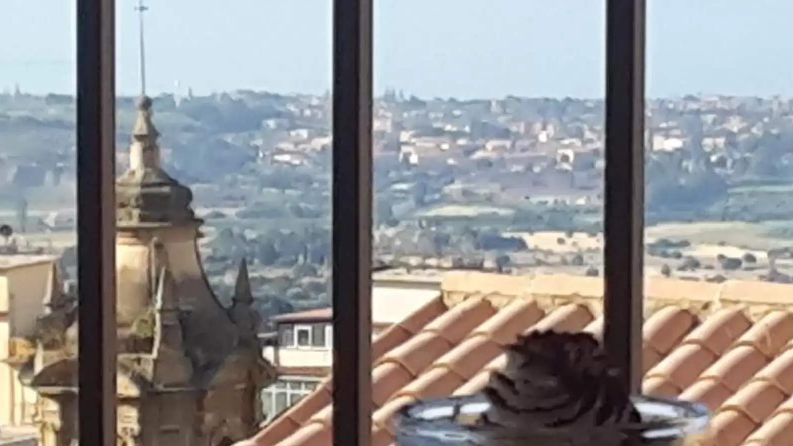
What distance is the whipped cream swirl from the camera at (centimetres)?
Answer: 77.0 centimeters
